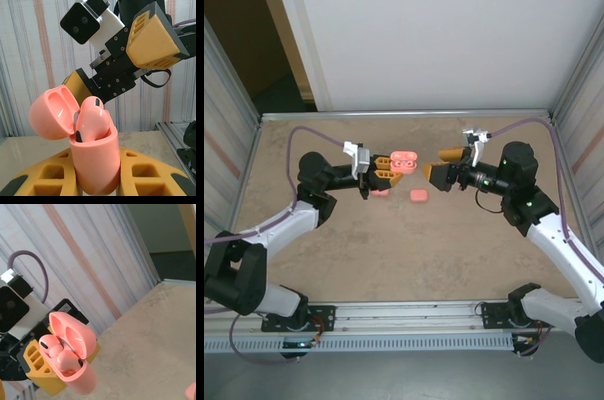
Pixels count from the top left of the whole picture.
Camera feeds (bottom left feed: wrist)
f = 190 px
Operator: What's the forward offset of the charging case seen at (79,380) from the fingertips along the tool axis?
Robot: about 3 centimetres
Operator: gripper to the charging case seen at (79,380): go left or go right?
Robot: left
